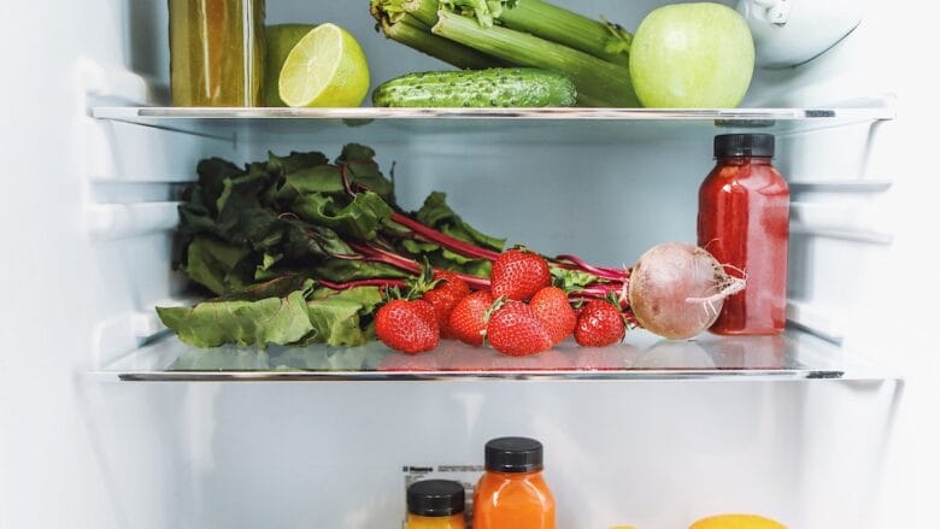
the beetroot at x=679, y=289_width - 6 cm
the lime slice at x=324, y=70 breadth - 5 cm
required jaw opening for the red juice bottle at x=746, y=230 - 6 cm
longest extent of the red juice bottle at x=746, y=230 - 13 cm
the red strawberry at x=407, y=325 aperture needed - 3 cm
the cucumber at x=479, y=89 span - 13 cm
